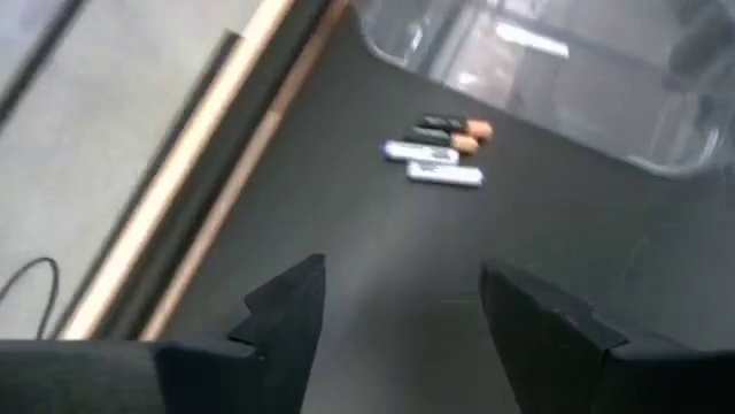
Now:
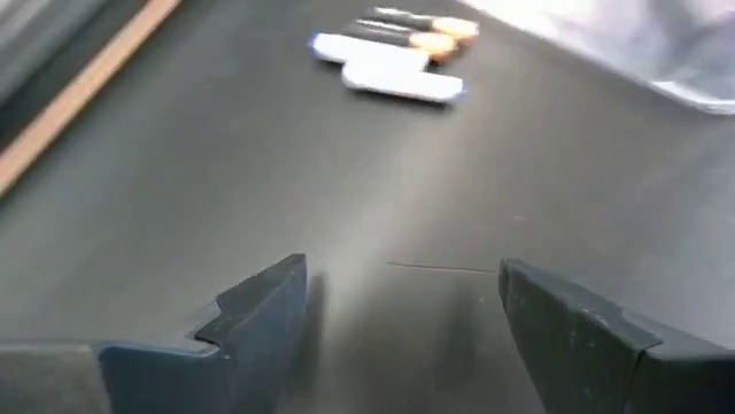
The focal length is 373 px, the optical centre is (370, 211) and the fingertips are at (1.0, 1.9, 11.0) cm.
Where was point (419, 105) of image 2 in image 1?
[456, 188]
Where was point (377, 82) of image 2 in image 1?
[427, 173]
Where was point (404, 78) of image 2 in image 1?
[444, 168]
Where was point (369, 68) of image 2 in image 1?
[422, 163]
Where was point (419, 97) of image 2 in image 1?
[457, 183]
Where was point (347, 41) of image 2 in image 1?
[408, 145]
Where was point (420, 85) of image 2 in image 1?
[455, 173]
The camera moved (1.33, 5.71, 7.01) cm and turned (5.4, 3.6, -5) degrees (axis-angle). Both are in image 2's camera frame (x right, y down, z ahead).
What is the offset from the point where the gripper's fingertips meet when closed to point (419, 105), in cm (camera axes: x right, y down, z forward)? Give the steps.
Same point in image 1: (456, 188)
Lens distortion: small
With the camera's turn undone = (456, 188) rotated by (-5.4, -3.6, 5) degrees = (432, 230)
Shift in y = 230 − 105 = 125 px
Pixels from centre = 230 − 211 = 19 px
Depth = (focal length × move down − pixels from centre × move ahead) / shift = (373 × 5.71 − 19 × 7.01) / 125 = (2129.83 − 133.19) / 125 = 1996.64 / 125 = 16.0 cm
Right of the camera = (x − centre x) × depth / focal length = (419 − 370) × 16.0 / 373 = 2.1 cm
Down from the camera = (y − centre y) × depth / focal length = (105 − 211) × 16.0 / 373 = -4.5 cm
From the fingertips = (right, down, depth) − fingertips = (2.1, -4.5, 16.0) − (1.0, 1.9, 11.0) = (1.1, -6.4, 5.0) cm
Would the fingertips close on that exact spot? no
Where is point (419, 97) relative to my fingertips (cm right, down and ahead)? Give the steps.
Same point in image 1: (457, 183)
Lens distortion: small
With the camera's turn undone = (457, 183) rotated by (-5.4, -3.6, 5) degrees = (433, 225)
Shift in y = 225 − 97 = 128 px
Pixels from centre = 225 − 211 = 14 px
Depth = (focal length × move down − pixels from centre × move ahead) / shift = (373 × 5.71 − 14 × 7.01) / 128 = (2129.83 − 98.14) / 128 = 2031.69 / 128 = 15.9 cm
Right of the camera = (x − centre x) × depth / focal length = (419 − 370) × 15.9 / 373 = 2.1 cm
Down from the camera = (y − centre y) × depth / focal length = (97 − 211) × 15.9 / 373 = -4.9 cm
From the fingertips = (right, down, depth) − fingertips = (2.1, -4.9, 15.9) − (1.0, 1.9, 11.0) = (1.1, -6.8, 4.9) cm
Would the fingertips close on that exact spot? no
